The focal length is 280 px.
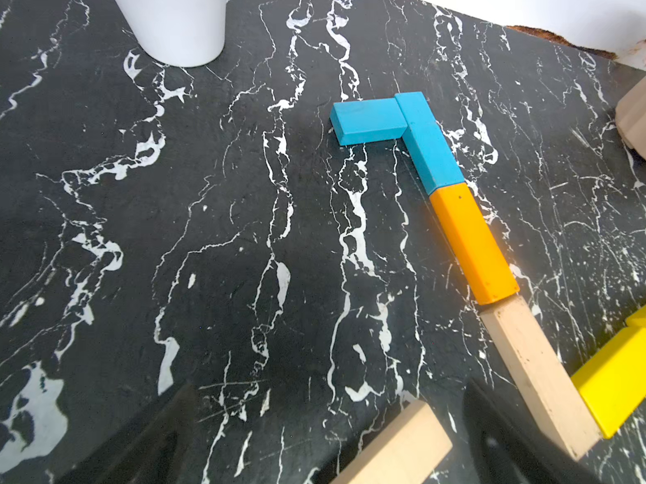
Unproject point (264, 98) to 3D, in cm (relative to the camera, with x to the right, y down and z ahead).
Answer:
(-4.8, -11.0, 22.6)

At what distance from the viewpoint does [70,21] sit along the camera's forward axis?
0.707 ft

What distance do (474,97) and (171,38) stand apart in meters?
0.28

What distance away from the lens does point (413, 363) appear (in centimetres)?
17.7

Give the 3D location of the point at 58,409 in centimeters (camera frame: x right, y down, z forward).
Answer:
(-12.7, 7.5, 13.8)

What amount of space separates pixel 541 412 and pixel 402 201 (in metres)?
0.16

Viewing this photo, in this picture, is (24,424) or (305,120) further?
(305,120)

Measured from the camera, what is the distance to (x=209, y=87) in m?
0.22

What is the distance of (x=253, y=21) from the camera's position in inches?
9.97

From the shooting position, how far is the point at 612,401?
176 mm

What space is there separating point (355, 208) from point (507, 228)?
0.13 metres

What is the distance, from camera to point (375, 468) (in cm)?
14.2

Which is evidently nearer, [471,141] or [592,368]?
[592,368]

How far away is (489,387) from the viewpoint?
0.18 m

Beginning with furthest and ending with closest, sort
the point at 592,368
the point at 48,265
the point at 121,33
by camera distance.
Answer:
the point at 121,33 > the point at 592,368 > the point at 48,265

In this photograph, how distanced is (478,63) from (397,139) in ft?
0.53

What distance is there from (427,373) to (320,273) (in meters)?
0.09

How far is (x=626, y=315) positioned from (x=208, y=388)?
31.9 cm

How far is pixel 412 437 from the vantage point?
0.15 meters

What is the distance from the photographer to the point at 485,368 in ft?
0.61

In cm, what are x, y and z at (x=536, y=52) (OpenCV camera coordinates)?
(26.4, -22.0, 33.0)

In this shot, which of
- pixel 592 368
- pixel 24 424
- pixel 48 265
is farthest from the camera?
pixel 592 368

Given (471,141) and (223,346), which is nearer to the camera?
(223,346)
